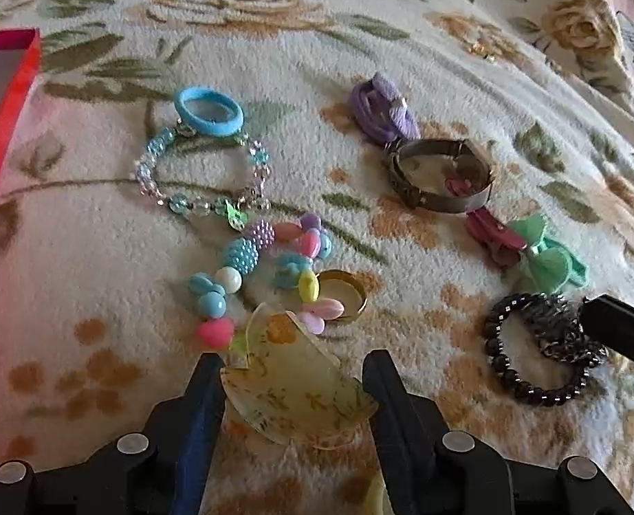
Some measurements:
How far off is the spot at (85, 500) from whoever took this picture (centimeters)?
6 centimeters, roughly.
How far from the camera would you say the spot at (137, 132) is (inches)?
Close to 8 inches.
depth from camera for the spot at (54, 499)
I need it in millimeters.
60 millimeters or so.
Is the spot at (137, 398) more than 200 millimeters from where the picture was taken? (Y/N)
N.
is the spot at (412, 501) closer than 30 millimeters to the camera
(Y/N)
N.
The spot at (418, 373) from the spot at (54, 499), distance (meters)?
Just about 0.12 meters.
